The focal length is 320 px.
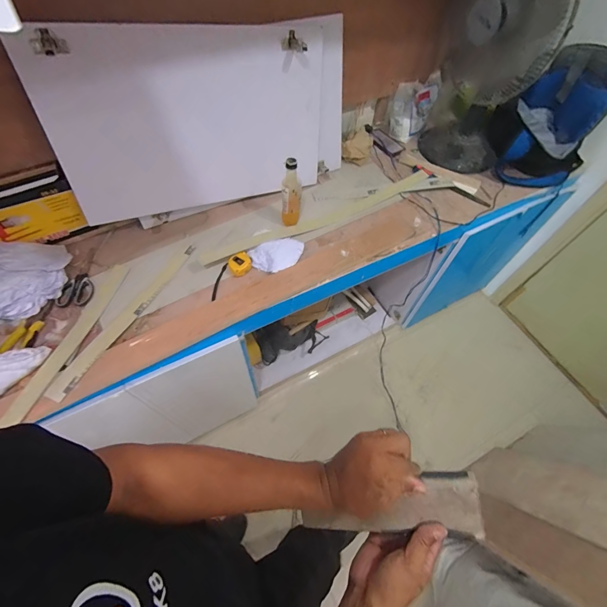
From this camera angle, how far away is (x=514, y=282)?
5.545ft

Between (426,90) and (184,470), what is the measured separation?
139.2 centimetres

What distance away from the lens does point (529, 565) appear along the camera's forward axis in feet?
3.004

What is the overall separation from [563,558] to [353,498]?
903mm

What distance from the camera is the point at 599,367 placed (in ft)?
4.845

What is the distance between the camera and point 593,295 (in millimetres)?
1470

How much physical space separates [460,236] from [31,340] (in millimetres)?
1294

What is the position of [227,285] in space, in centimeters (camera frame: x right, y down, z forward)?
(-20.9, -5.0, 88.0)

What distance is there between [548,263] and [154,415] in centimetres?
181.4

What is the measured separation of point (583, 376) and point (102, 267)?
2058mm

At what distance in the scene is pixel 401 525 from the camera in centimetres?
42.3

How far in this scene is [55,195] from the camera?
810mm

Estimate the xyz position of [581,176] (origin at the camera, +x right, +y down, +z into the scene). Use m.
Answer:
(1.071, -0.489, 1.235)

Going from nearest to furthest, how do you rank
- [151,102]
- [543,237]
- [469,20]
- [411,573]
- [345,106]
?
[411,573] → [151,102] → [469,20] → [345,106] → [543,237]

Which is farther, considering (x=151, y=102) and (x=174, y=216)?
(x=174, y=216)

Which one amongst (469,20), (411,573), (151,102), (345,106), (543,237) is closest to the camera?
(411,573)

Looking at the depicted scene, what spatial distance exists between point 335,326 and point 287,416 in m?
0.495

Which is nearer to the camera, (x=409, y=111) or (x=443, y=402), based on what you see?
(x=409, y=111)

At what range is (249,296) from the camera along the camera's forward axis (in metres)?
0.852

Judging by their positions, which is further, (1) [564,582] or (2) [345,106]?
(2) [345,106]

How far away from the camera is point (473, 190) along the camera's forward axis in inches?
43.92

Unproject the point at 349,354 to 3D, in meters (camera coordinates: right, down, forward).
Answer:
(0.234, 0.259, 1.633)

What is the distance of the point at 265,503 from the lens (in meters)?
0.386
